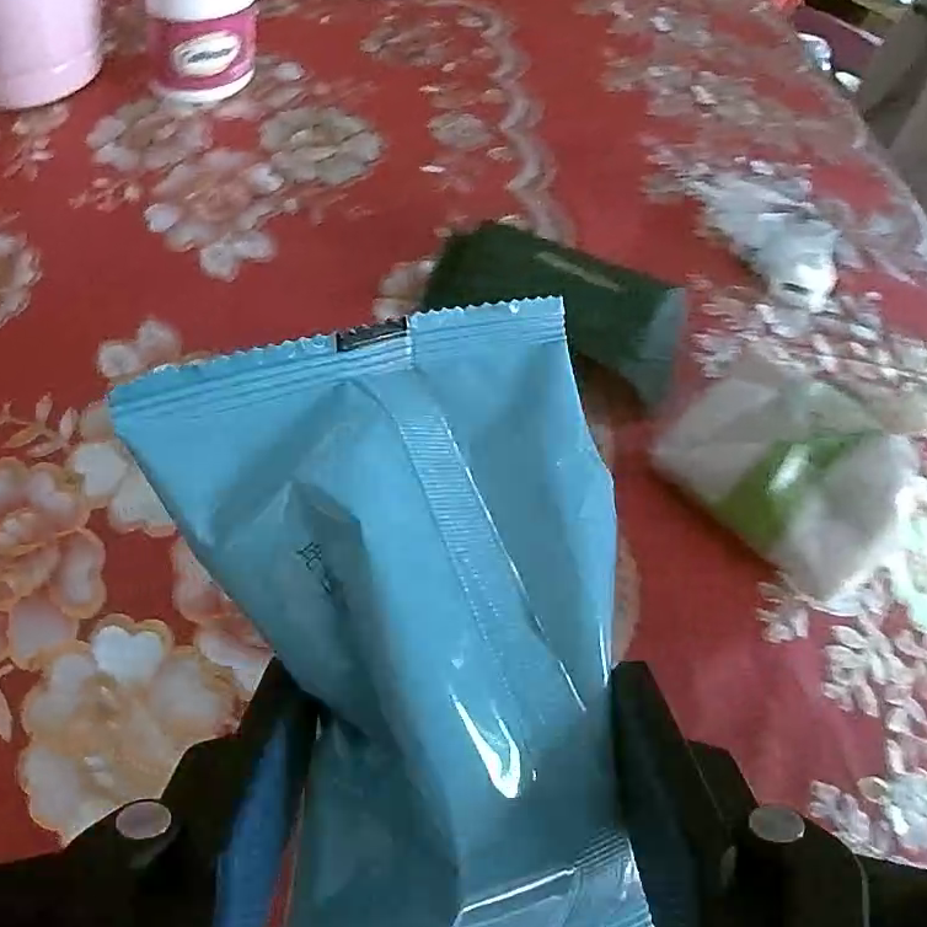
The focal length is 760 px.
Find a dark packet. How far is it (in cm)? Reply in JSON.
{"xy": [622, 320], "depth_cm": 24.2}
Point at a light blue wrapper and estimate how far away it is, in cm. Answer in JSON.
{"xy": [396, 498], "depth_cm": 10.8}
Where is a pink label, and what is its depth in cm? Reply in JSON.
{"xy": [192, 54], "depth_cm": 26.9}
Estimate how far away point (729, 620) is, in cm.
21.8
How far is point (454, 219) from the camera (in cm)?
28.0
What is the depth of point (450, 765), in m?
0.093
